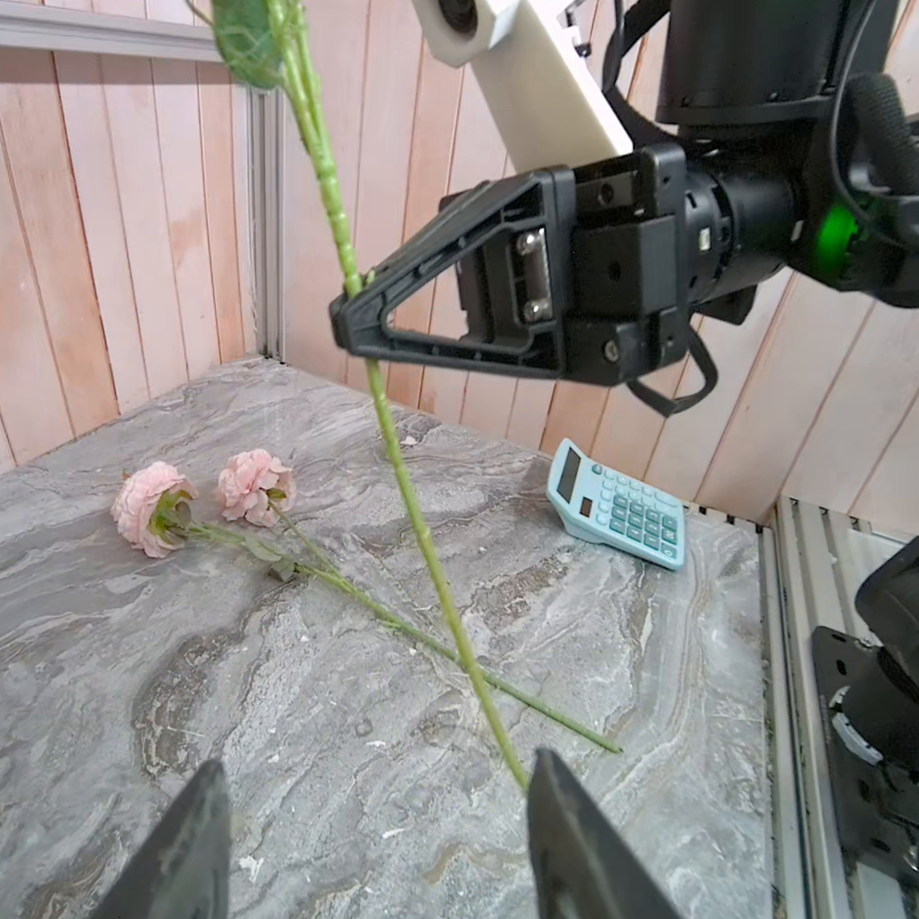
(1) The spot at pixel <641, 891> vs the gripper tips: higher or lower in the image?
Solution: lower
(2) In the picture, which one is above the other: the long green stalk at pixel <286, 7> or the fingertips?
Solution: the long green stalk at pixel <286, 7>
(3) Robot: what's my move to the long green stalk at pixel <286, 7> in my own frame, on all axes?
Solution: 2.4 cm left, 11.5 cm up and 12.2 cm forward
